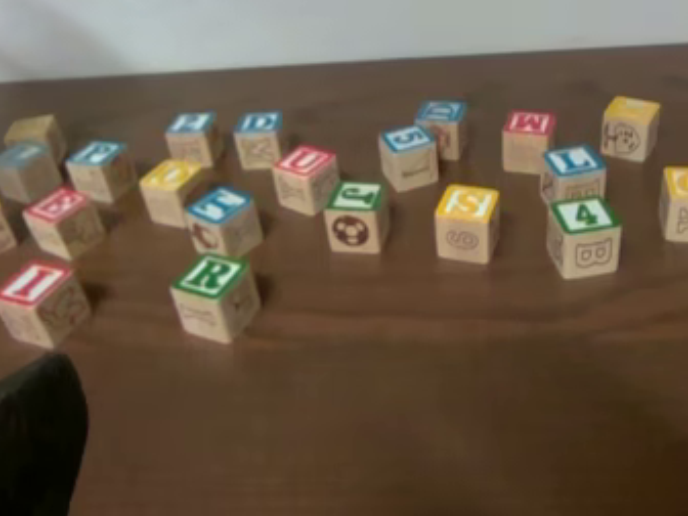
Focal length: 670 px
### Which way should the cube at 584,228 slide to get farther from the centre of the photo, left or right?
right

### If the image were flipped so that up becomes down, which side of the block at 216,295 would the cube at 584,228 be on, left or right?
right

